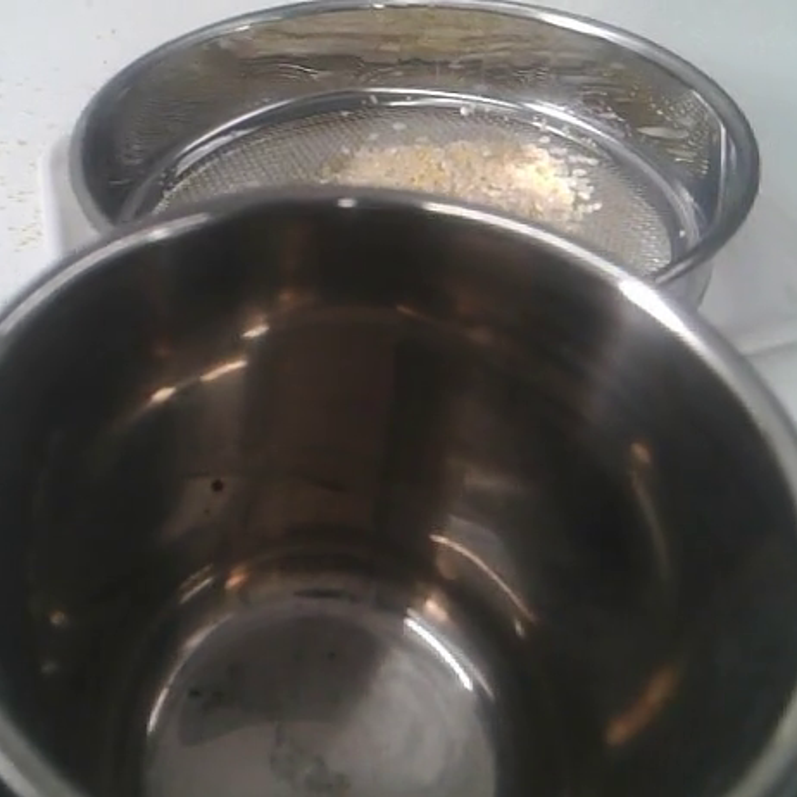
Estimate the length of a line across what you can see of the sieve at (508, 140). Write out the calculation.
Physical size ≈ 20.2 cm
Endpoints: (104, 89), (758, 173)
Apparent size = √((758 - 104)² + (173 - 89)²) = 659 px
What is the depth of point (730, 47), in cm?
41.7
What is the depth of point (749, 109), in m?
0.38
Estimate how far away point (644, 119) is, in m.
0.31
